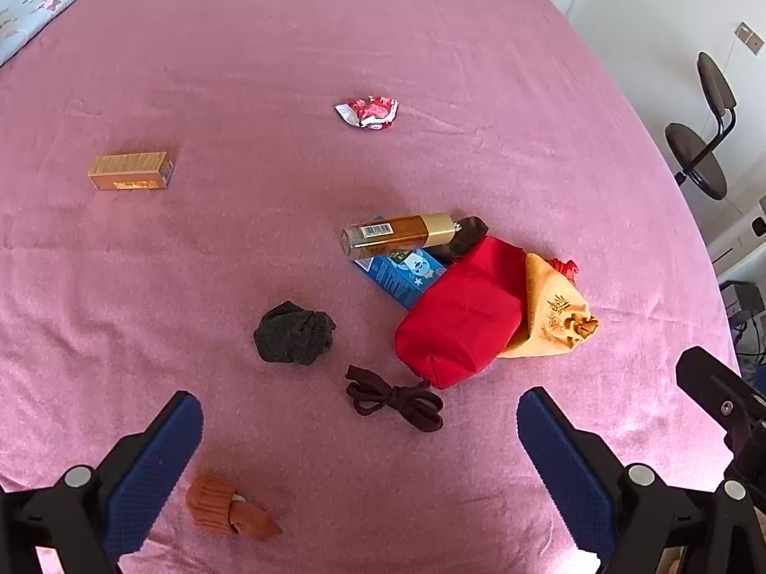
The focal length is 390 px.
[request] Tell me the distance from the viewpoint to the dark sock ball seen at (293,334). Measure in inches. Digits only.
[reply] 13.9
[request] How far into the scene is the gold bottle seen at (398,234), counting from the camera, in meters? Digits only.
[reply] 0.386
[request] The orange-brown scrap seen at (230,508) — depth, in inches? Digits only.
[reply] 11.0
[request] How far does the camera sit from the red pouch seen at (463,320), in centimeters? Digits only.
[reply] 37.5
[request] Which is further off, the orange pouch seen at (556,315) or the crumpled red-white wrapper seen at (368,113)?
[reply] crumpled red-white wrapper
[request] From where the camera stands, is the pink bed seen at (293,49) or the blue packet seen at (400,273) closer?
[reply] blue packet
